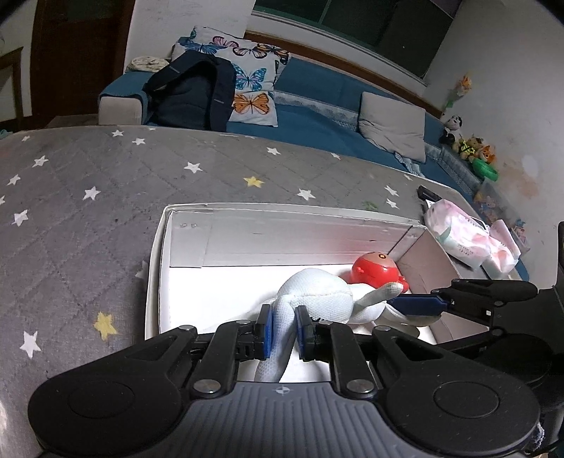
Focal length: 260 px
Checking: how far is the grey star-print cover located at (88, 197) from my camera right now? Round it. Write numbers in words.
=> twenty-four centimetres
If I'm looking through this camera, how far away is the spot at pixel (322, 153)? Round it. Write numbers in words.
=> forty-eight centimetres
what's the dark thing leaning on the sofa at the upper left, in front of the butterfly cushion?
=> backpack
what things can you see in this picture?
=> there's a white box with a soft white item and something red in it, a black gripper, a star-print cover, a blue sofa, cushions, a dark backpack, a pink packet and some small toys.
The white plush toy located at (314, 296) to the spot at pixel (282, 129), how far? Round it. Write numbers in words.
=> one hundred thirty-five centimetres
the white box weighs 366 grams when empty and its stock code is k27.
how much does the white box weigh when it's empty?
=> 366 grams
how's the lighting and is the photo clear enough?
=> the lighting is soft and even indoors, and the picture is clear enough to make things out.
